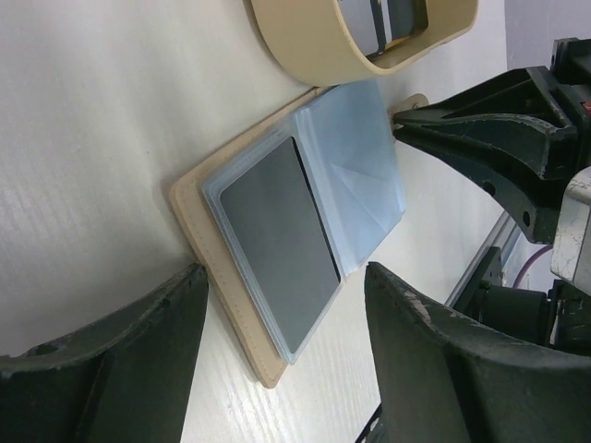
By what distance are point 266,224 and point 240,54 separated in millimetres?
71

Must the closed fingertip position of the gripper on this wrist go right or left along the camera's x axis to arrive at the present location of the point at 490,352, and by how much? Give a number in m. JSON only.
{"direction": "right", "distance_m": 0.039}

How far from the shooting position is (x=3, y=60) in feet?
0.330

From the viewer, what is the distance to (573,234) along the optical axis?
131mm

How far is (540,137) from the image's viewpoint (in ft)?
0.559

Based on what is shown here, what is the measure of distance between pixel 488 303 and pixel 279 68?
33.6cm

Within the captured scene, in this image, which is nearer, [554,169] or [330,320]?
[554,169]

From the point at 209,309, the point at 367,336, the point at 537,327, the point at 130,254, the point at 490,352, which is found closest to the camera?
the point at 490,352

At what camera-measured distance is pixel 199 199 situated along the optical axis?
0.150 metres

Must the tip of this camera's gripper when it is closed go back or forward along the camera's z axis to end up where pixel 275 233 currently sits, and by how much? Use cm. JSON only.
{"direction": "forward", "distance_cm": 2.6}

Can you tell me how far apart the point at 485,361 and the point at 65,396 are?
0.062m

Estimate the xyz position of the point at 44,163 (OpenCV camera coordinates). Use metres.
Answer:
(-0.070, -0.016, 0.109)

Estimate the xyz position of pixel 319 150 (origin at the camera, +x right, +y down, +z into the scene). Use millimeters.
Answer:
(11, -34, 195)

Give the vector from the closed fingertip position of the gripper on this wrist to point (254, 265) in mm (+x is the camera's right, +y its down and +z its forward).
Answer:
(-12, -1, 18)

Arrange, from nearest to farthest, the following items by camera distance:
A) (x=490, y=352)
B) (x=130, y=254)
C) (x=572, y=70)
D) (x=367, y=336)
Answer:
1. (x=490, y=352)
2. (x=130, y=254)
3. (x=572, y=70)
4. (x=367, y=336)

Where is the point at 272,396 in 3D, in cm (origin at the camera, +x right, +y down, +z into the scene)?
(-1.1, 8.3, 18.8)

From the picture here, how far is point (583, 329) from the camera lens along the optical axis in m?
0.335

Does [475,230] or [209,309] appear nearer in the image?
[209,309]

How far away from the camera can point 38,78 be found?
0.350ft

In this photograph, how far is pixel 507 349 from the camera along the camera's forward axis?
72 millimetres

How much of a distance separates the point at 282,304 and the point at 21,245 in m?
0.106

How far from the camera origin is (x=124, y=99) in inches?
4.96

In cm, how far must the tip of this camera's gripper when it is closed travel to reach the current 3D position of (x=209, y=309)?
3.4

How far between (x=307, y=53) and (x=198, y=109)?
0.167ft

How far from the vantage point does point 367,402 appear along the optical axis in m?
0.263

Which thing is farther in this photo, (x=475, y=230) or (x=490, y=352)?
(x=475, y=230)

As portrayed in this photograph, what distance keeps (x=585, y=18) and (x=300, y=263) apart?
57.1 centimetres
